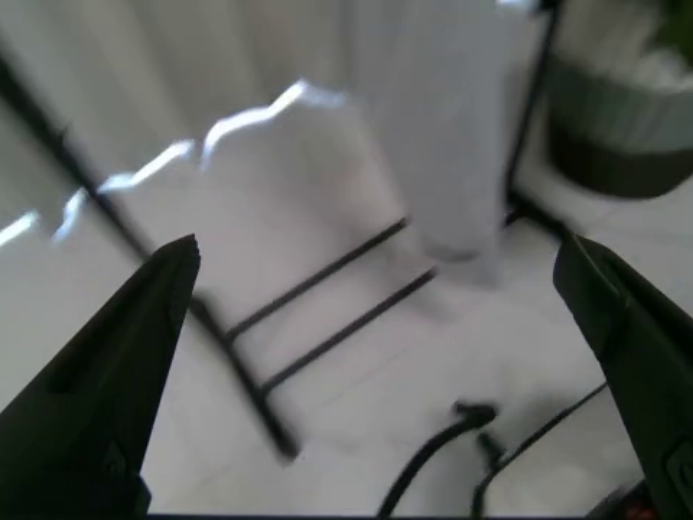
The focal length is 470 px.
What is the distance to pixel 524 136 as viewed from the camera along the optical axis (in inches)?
37.52

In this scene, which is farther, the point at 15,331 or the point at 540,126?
the point at 540,126

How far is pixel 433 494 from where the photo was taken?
2.552ft

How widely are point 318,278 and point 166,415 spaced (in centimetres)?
41.0

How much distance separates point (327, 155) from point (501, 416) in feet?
2.528

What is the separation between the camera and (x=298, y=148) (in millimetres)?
1280

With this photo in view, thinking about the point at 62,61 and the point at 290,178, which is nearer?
the point at 62,61

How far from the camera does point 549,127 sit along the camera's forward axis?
3.488ft

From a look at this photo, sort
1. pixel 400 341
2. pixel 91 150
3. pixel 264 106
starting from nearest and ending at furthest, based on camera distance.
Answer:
pixel 400 341
pixel 91 150
pixel 264 106

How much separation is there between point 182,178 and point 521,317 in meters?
0.919

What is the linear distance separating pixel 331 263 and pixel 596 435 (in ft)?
2.051

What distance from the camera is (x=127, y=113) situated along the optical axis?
1.141 metres

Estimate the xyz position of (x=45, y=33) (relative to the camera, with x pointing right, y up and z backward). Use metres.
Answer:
(-0.608, 0.457, -0.926)

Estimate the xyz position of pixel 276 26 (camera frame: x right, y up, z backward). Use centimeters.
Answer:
(-18.1, 60.3, -120.3)

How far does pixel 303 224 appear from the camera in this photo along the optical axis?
44.30 inches

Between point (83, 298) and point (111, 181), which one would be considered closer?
point (83, 298)

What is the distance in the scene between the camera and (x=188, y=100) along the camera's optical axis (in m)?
1.203

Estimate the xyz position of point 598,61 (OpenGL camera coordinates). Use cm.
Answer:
(44.6, 35.3, -83.2)

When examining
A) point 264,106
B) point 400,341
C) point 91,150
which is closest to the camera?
point 400,341

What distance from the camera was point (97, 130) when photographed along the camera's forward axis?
1128 millimetres

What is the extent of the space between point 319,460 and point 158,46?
0.962 m

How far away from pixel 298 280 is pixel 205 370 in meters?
0.269

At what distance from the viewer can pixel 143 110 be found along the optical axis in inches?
45.72
